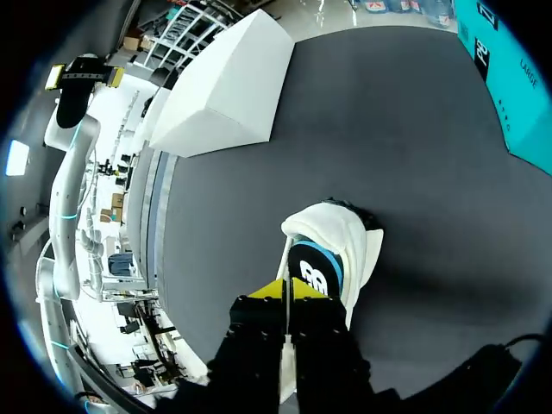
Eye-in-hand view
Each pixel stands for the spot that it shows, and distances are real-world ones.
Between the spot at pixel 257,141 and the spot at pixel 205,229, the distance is 23.5 centimetres.
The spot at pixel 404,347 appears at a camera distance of 15.3 centimetres.
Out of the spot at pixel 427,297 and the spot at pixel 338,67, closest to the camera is the spot at pixel 427,297.
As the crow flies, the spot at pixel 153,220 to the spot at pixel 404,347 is 110.6 centimetres.
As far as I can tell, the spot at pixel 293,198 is 27.0 centimetres from the camera.
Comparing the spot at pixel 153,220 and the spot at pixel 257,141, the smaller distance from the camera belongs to the spot at pixel 257,141.
